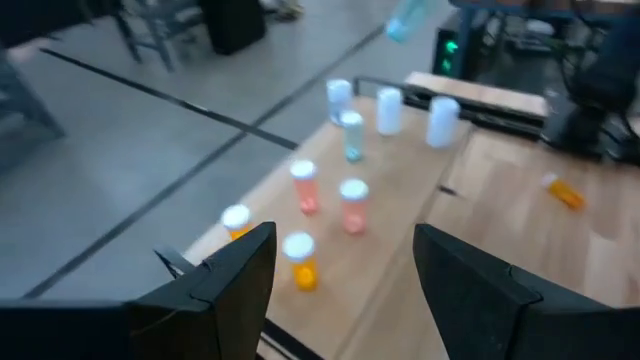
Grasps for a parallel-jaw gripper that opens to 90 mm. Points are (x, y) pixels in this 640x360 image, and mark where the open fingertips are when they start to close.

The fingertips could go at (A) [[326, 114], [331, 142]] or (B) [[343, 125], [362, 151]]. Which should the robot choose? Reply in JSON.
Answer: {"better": "B", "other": "slips"}

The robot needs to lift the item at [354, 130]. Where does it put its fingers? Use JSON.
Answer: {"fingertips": [[332, 141], [371, 134]]}

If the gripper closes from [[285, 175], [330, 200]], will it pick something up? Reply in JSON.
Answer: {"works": true}

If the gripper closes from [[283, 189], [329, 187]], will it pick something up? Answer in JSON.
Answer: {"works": true}

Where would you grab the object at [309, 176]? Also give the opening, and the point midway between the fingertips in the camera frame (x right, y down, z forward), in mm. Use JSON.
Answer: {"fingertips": [[286, 191], [326, 184]], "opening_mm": 46, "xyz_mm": [-18, 6, 366]}

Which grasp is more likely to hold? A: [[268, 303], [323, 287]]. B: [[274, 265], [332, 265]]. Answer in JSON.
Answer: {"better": "B", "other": "slips"}

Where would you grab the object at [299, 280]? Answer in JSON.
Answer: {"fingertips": [[277, 270], [328, 257]]}

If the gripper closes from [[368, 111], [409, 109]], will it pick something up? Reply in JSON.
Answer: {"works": true}

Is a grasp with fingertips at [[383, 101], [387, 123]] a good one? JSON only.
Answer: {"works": true}

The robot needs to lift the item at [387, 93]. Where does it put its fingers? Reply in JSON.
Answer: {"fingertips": [[374, 112], [404, 110]]}

